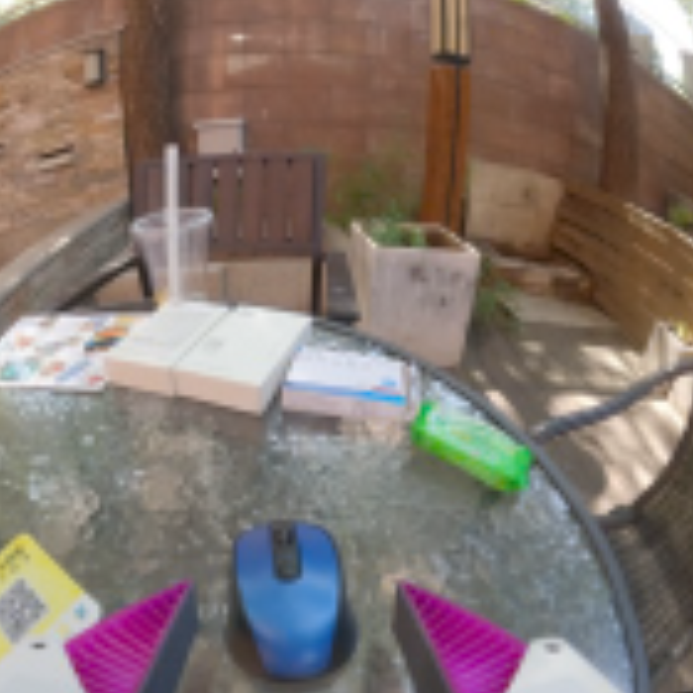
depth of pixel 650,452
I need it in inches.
approximately 58 inches
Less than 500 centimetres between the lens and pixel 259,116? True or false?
true
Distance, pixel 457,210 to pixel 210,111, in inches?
approximately 76 inches
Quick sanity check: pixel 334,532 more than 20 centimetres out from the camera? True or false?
true
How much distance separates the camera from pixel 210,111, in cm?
approximately 270 centimetres
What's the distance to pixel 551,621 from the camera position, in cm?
approximately 19 centimetres
